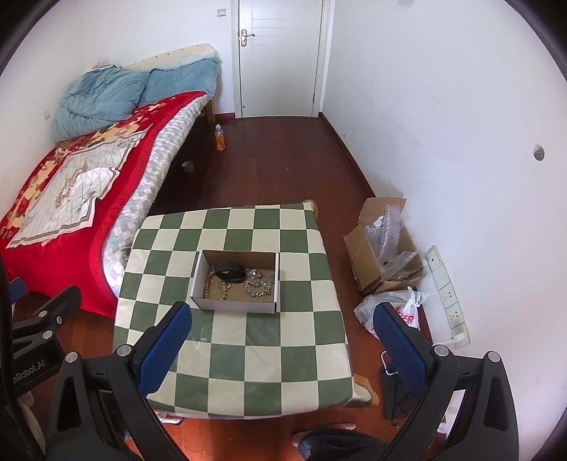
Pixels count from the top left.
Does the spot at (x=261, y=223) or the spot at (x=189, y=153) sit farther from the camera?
the spot at (x=189, y=153)

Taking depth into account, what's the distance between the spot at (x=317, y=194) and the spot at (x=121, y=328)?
1.26 m

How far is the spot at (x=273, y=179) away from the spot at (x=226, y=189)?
0.32 m

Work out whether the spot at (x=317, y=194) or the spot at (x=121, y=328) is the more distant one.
the spot at (x=317, y=194)

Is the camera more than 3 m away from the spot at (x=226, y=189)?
no

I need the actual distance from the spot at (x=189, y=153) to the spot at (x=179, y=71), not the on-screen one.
0.88 m

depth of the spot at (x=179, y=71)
1.41 m

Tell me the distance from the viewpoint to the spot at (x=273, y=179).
1.44 m

